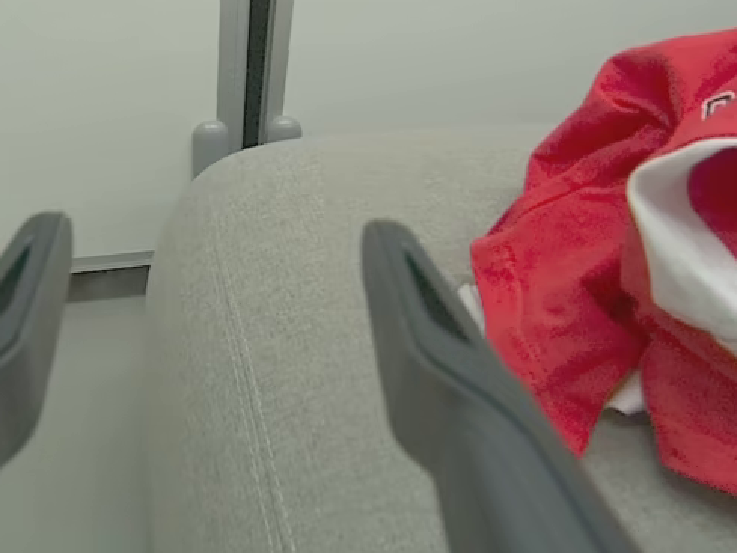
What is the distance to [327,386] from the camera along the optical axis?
1.012 ft

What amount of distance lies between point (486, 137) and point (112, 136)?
388mm

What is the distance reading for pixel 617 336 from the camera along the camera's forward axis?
281mm

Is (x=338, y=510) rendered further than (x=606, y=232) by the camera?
No

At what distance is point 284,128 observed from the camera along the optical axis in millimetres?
766

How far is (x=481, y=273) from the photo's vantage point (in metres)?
0.321

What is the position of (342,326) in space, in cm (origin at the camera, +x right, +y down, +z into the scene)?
(-1.3, 2.2, 33.3)

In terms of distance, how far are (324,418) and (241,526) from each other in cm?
5.1

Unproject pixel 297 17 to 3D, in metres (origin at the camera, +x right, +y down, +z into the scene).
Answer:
(-0.069, -0.255, 0.703)

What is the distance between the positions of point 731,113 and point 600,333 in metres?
0.084

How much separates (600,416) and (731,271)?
7.9 cm

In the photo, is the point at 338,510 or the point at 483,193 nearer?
the point at 338,510

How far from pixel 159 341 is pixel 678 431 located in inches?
10.75

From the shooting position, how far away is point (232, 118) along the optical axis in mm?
744

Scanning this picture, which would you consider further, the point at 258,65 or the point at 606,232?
the point at 258,65

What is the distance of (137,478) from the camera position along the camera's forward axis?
2.156 feet

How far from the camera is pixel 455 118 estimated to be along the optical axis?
84.1 cm

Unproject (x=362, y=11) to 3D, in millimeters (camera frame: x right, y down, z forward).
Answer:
(-6, -264, 723)

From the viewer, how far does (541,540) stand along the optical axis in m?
0.068

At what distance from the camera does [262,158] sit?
474 mm

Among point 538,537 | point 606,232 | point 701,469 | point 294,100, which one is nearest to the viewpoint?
point 538,537

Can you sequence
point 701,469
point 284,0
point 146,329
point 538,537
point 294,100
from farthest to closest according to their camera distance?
point 294,100, point 284,0, point 146,329, point 701,469, point 538,537

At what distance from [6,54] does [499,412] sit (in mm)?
672
